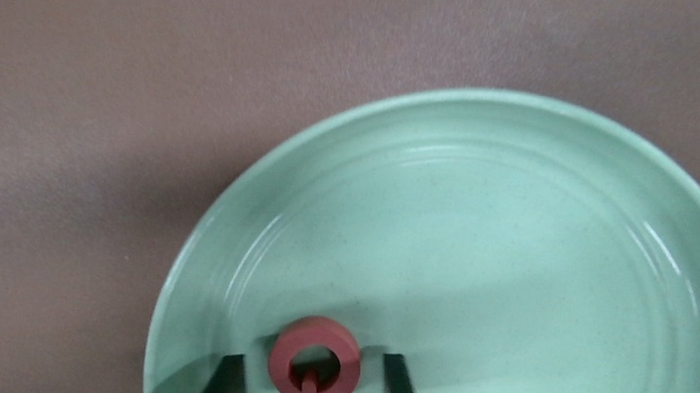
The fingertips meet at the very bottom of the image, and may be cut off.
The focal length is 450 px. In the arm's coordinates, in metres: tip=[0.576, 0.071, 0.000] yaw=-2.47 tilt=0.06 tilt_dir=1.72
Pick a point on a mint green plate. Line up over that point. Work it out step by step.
Mint green plate: pixel (523, 282)
Where the gripper would land: (312, 376)
Error right in the picture ≈ 0.075 m
Error up in the picture ≈ 0.035 m
Picture right, in the arm's axes = (cos(yaw), sin(yaw)) = (cos(-2.47), sin(-2.47)) = (-0.783, -0.622)
Picture up, in the arm's axes = (-sin(yaw), cos(yaw)) = (0.622, -0.783)
Move = error right × picture right + error up × picture up = 0.075 × (-0.783, -0.622) + 0.035 × (0.622, -0.783) = (-0.037, -0.074) m
Target = tip + move = (0.576, 0.071) + (-0.037, -0.074) = (0.539, -0.003) m
Distance to move = √((-0.037)² + (-0.074)²) = 0.083 m
Lined up before the move (within 0.02 m)? 0.083 ≥ 0.02, so no
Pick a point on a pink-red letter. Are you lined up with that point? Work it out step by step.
Pink-red letter: pixel (311, 365)
Where the gripper would land: (312, 376)
Error right in the picture ≈ -0.001 m
Error up in the picture ≈ 0.003 m
Picture right, in the arm's axes = (cos(yaw), sin(yaw)) = (cos(-2.47), sin(-2.47)) = (-0.783, -0.622)
Picture up, in the arm's axes = (-sin(yaw), cos(yaw)) = (0.622, -0.783)
Move = error right × picture right + error up × picture up = -0.001 × (-0.783, -0.622) + 0.003 × (0.622, -0.783) = (0.003, -0.002) m
Target = tip + move = (0.576, 0.071) + (0.003, -0.002) = (0.579, 0.069) m
Distance to move = √(0.003² + (-0.002)²) = 0.004 m
Lined up (within 0.02 m)? 0.004 < 0.02, so yes
